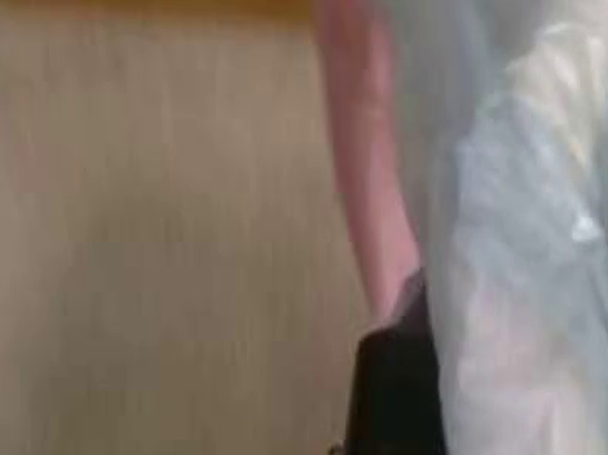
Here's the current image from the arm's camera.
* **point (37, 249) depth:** 39 cm.
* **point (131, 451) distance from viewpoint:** 36 cm.
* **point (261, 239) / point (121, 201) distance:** 7 cm.
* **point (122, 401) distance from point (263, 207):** 11 cm.
